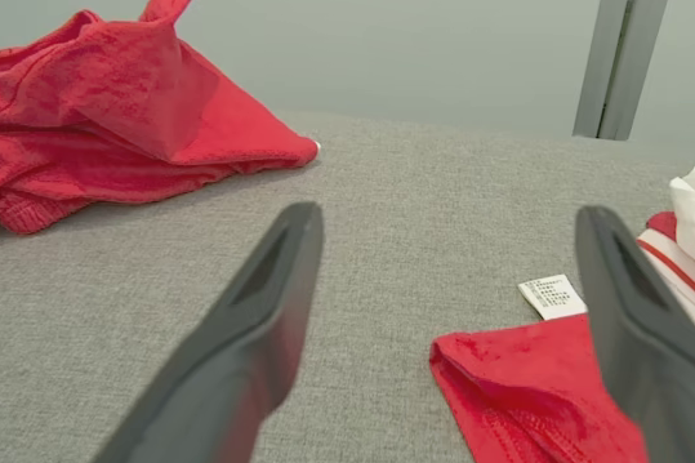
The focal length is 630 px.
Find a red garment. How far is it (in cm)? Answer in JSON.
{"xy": [81, 115], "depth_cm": 31.0}
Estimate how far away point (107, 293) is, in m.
0.293
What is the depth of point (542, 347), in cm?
26.6
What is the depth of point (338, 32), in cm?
76.8
